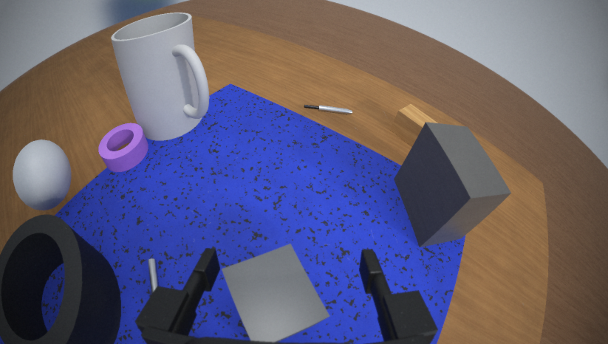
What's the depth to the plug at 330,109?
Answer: about 29.2 cm
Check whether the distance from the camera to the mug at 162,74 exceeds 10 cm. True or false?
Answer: true
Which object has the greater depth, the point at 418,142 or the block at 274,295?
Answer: the point at 418,142
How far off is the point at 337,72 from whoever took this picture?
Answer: about 37.5 cm
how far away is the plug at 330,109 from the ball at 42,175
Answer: about 31.1 cm
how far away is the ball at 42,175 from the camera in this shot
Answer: about 12.5 cm
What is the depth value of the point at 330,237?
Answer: about 18.7 cm
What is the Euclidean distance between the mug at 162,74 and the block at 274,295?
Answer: about 19.5 cm
